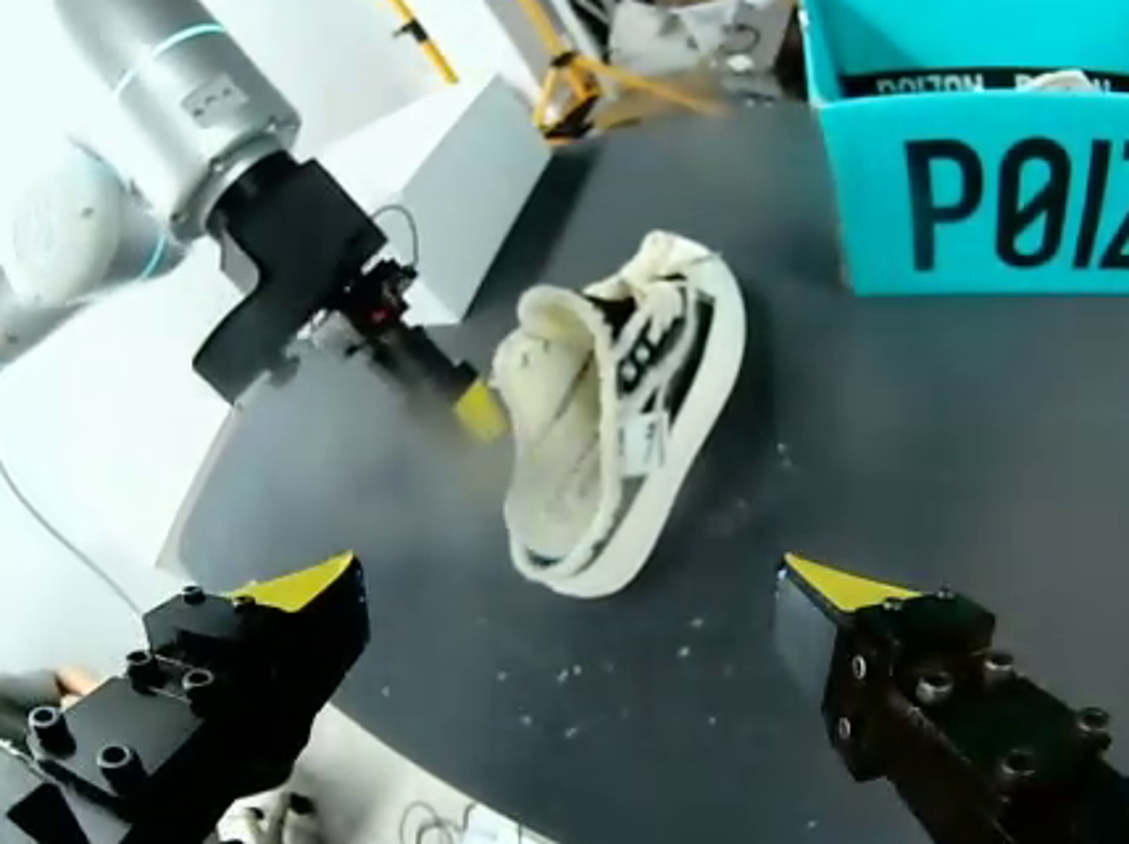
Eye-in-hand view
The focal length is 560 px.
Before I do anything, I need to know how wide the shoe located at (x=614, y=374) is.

13.7cm

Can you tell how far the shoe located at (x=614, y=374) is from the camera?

28.9cm

